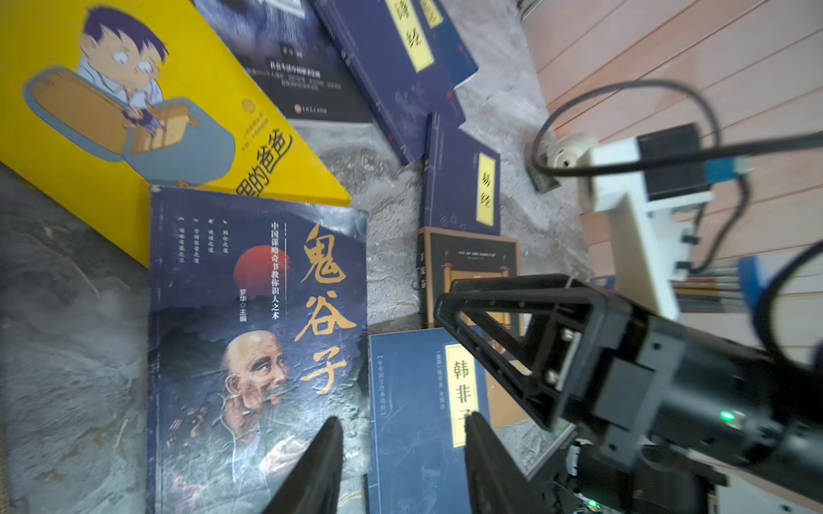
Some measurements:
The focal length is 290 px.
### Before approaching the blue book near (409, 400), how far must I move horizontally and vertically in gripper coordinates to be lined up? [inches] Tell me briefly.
Shift 0.2in right and 5.7in down.

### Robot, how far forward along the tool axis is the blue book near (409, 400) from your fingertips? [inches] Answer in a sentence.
Only counting the approach direction, the blue book near (409, 400) is forward of the fingertip plane by 5.0in.

